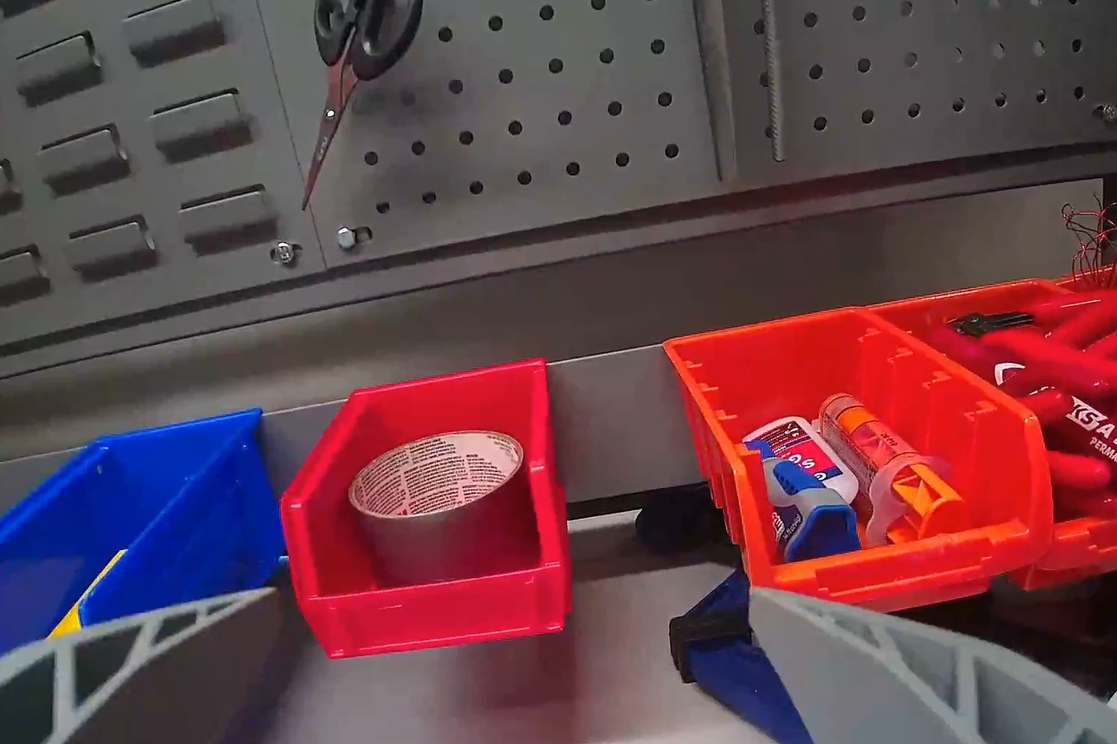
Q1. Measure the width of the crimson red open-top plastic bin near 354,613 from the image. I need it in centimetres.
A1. 10.7 centimetres

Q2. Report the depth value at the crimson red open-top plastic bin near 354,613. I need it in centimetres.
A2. About 26.6 centimetres from the camera.

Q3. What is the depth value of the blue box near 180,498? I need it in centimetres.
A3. That's 29.4 centimetres.

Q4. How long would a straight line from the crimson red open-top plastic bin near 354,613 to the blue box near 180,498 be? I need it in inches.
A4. About 3.7 inches.

